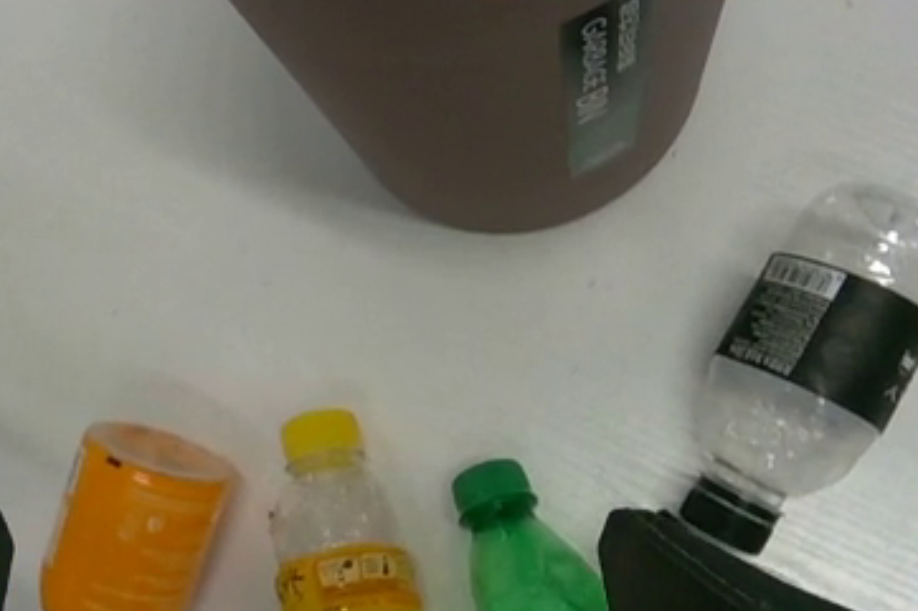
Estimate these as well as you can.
If the picture were gradually cropped from its right side, which of the orange bottle @ (145, 495) or the yellow-orange cap @ (328, 432) would survive longer?
1) the orange bottle 2) the yellow-orange cap
=> 1) the orange bottle
Would a block dropped immediately to the image-left of the orange bottle @ (145, 495) crowd the space between the orange bottle @ (145, 495) and the yellow-orange cap @ (328, 432)?
1) no 2) yes
=> 1) no
